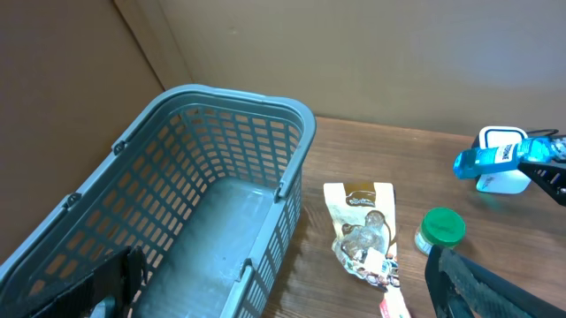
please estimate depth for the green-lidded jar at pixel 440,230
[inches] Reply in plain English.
In camera coordinates, the green-lidded jar at pixel 440,230 has a depth of 19.4 inches.
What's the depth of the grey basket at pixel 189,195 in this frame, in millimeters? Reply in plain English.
Relative to the camera, the grey basket at pixel 189,195 sits at a depth of 626 millimeters.
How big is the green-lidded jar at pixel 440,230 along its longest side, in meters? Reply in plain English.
Physically, the green-lidded jar at pixel 440,230 is about 0.096 meters in length.
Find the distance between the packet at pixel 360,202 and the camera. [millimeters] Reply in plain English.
The camera sees the packet at pixel 360,202 at a depth of 598 millimeters.
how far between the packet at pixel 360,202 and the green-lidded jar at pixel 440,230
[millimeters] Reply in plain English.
A straight line from the packet at pixel 360,202 to the green-lidded jar at pixel 440,230 would be 157 millimeters long.
